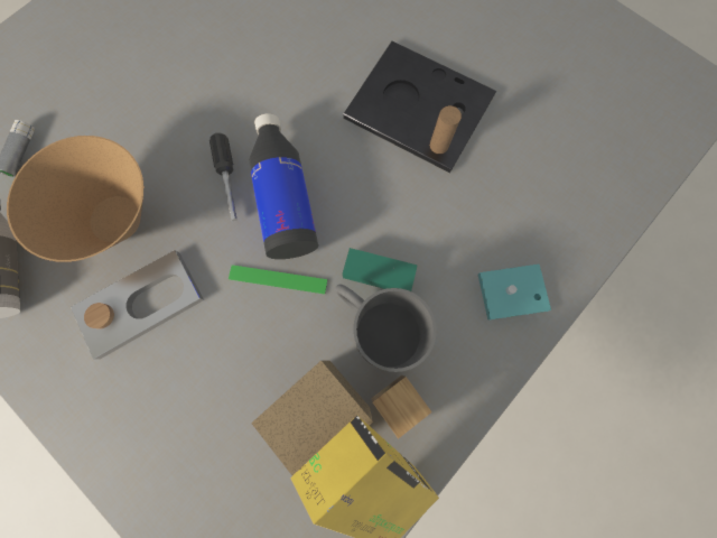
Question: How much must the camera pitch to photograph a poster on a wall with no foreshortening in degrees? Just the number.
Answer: 77

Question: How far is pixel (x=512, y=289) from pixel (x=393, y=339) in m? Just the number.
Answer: 0.148

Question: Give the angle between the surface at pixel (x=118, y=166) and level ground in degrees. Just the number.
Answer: 60

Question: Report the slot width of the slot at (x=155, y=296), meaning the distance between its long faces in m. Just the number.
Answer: 0.035

